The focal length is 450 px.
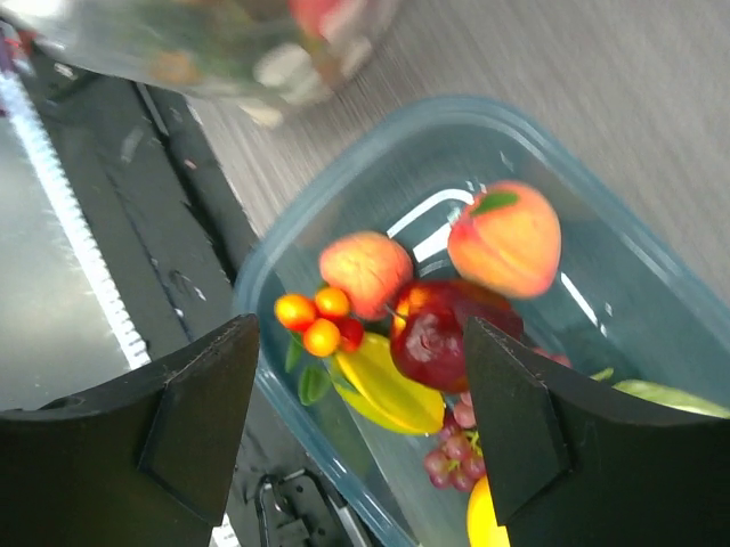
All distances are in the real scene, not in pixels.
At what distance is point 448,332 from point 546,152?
0.405 ft

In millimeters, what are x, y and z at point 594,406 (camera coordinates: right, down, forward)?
(38, 22, 73)

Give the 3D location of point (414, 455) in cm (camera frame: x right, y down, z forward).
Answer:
(3.9, 15.0, 36.7)

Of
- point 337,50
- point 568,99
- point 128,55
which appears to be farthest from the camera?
point 568,99

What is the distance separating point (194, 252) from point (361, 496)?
0.822ft

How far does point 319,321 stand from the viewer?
289mm

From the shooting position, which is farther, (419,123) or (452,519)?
(452,519)

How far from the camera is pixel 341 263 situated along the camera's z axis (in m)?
0.31

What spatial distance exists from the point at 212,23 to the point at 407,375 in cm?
22.0

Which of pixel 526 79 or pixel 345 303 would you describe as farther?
pixel 526 79

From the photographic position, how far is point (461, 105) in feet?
0.91

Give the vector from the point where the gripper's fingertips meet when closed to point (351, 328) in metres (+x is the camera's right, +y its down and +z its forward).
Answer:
(-0.008, 0.021, 0.161)

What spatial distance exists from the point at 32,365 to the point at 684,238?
23.26 inches

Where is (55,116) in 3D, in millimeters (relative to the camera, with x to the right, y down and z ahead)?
(-300, -150, 425)

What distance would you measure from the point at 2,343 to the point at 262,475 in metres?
0.30

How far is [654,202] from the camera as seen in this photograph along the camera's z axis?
326mm

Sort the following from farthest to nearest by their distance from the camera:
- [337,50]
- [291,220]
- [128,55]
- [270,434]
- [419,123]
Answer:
[270,434] > [291,220] > [419,123] > [337,50] > [128,55]

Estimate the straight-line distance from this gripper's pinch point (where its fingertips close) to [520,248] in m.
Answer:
0.17

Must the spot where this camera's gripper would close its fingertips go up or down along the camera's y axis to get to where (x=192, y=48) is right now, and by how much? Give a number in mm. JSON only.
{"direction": "up", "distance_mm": 115}

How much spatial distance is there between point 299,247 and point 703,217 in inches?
11.52

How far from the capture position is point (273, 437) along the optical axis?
1.290 feet

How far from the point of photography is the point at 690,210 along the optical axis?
322 millimetres

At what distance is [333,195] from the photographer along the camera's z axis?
0.30 m

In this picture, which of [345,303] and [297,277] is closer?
[345,303]

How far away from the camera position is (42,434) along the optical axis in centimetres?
5.2

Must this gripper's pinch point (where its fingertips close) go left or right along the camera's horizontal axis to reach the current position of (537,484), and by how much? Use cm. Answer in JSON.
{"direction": "right", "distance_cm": 3.5}

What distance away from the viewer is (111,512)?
6.9 cm
